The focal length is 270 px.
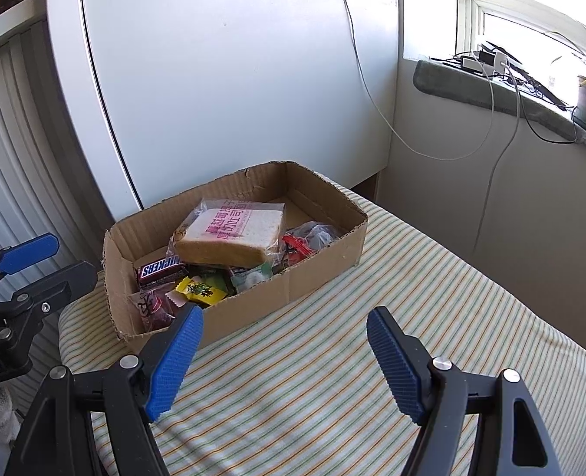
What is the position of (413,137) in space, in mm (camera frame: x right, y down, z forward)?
(304, -252, 592)

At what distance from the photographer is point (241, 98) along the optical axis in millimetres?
331

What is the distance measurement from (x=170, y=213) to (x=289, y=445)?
0.921 ft

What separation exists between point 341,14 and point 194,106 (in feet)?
1.032

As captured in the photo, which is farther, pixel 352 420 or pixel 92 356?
pixel 92 356

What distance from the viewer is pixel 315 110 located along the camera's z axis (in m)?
0.433

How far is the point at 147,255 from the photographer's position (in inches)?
12.04

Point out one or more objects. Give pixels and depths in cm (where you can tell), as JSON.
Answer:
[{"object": "windowsill", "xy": [498, 91]}, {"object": "bagged bread slice", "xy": [233, 238], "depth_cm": 25.1}, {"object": "yellow sachet", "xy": [199, 290], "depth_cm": 24.6}, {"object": "white panel", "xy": [216, 73], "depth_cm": 28.5}, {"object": "red-printed clear packet", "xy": [303, 243]}, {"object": "dark red pouch", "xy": [153, 308], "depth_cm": 20.7}]

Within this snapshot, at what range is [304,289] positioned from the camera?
254 millimetres

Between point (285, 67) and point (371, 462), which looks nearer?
point (371, 462)

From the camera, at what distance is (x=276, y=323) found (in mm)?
244

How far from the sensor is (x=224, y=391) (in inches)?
7.64

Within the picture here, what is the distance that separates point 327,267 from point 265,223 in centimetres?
7.7

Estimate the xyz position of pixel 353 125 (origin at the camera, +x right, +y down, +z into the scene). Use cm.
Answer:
(12.8, -23.8, 52.0)

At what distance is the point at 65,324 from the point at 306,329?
0.964 ft

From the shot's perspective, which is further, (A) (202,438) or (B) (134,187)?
(B) (134,187)

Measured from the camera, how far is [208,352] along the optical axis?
22.1 cm

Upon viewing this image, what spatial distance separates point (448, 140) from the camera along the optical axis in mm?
514
